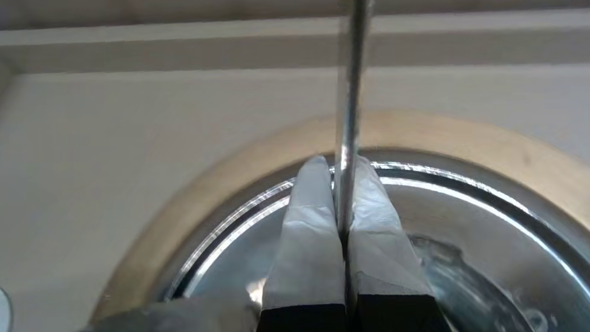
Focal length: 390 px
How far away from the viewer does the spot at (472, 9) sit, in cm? 25.8 cm.
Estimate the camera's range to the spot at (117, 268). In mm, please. 211 mm.
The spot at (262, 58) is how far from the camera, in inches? 11.2 in.
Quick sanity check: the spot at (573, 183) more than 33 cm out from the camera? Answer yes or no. No.
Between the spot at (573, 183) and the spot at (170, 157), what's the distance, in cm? 23.6 cm.
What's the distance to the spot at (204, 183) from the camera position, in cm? 23.4 cm.
